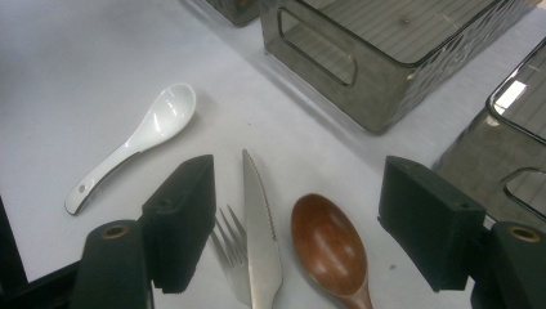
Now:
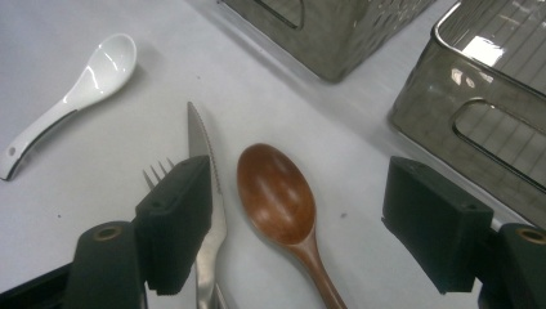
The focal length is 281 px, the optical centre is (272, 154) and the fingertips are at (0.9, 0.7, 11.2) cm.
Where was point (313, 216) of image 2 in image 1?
[364, 267]
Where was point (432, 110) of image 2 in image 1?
[480, 169]
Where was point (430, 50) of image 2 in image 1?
[483, 118]
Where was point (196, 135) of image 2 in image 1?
[250, 182]
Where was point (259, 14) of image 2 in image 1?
[308, 69]
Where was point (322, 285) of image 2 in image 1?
out of view
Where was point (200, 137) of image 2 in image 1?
[254, 184]
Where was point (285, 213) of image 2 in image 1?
[336, 262]
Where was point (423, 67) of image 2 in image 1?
[474, 131]
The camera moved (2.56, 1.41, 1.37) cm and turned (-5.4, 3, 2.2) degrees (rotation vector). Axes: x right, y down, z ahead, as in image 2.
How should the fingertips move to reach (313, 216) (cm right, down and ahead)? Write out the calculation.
In image 1: (364, 267)
Lens distortion: small
Corrected for the turn = (364, 267) rotated by (5.4, -3, -2.2) degrees = (349, 233)
Parallax in x = 349 − 313 = 36 px
Pixels from centre = 349 − 272 = 77 px
Depth = (focal length × move right − pixels from centre × move ahead) ÷ parallax = (281 × 2.56 − 77 × 1.37) ÷ 36 = (719.36 − 105.49) ÷ 36 = 613.87 ÷ 36 = 17.1 cm
Right of the camera = (x − centre x) × depth ÷ focal length = (313 − 272) × 17.1 ÷ 281 = 2.5 cm
Down from the camera = (y − centre y) × depth ÷ focal length = (216 − 154) × 17.1 ÷ 281 = 3.8 cm
From the fingertips = (right, down, depth) − fingertips = (2.5, 3.8, 17.1) − (0.9, 0.7, 11.2) = (1.6, 3.1, 5.9) cm
Between the fingers? no
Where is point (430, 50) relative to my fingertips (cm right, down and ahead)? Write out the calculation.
In image 1: (483, 118)
Lens distortion: small
Corrected for the turn = (483, 118) rotated by (5.4, -3, -2.2) degrees = (462, 85)
Parallax in y = 85 − 50 = 35 px
Pixels from centre = 85 − 154 = -69 px
Depth = (focal length × move down − pixels from centre × move ahead) ÷ parallax = (281 × 1.41 − (-69) × 1.37) ÷ 35 = (396.21 − (-94.53)) ÷ 35 = 490.74 ÷ 35 = 14.0 cm
Right of the camera = (x − centre x) × depth ÷ focal length = (430 − 272) × 14.0 ÷ 281 = 7.9 cm
Down from the camera = (y − centre y) × depth ÷ focal length = (50 − 154) × 14.0 ÷ 281 = -5.2 cm
From the fingertips = (right, down, depth) − fingertips = (7.9, -5.2, 14.0) − (0.9, 0.7, 11.2) = (7.0, -5.9, 2.8) cm
Between the fingers? no
